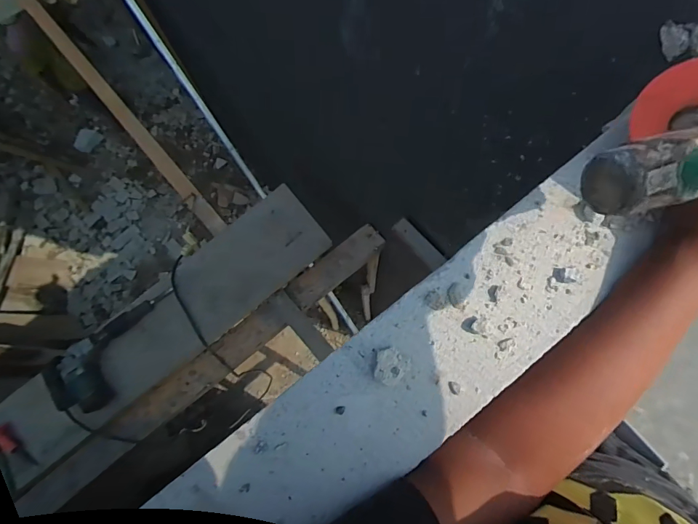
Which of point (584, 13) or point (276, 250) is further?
point (276, 250)

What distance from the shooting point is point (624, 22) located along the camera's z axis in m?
0.391

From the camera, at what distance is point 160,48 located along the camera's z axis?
2.238m

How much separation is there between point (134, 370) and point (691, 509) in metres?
1.416

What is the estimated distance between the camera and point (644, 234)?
325 mm

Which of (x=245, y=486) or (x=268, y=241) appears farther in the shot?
(x=268, y=241)

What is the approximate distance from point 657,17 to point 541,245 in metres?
0.239

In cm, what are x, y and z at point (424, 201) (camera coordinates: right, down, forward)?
(23.2, -18.7, 127.2)

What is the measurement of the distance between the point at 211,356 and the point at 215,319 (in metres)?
0.127

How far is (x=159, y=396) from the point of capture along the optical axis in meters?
1.368

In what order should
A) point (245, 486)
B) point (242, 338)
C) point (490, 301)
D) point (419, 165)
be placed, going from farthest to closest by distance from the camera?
point (242, 338)
point (419, 165)
point (490, 301)
point (245, 486)

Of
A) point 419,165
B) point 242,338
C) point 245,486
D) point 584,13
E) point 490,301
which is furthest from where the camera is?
point 242,338

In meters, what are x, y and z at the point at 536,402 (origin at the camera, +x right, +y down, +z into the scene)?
(0.141, 0.105, 0.309)

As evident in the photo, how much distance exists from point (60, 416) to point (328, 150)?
1.201 metres

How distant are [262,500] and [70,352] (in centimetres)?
132.9

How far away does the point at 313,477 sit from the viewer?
0.293 meters

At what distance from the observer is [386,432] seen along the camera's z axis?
0.301 m

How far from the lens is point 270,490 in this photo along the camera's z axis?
29.2 centimetres

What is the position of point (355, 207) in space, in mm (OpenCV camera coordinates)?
(26, -201, 1531)

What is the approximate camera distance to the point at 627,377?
12.03 inches

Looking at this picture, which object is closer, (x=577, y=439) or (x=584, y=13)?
(x=577, y=439)

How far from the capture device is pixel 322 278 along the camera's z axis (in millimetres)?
1525

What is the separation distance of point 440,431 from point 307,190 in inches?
47.82
